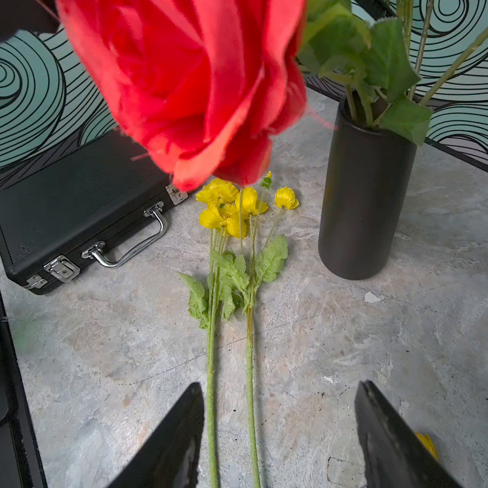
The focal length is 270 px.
What is the distance that the fingertips are from the black vase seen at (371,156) in millimeters?
205

What is the distance that the fingertips are from the shiny metal handle in millimeters?
423

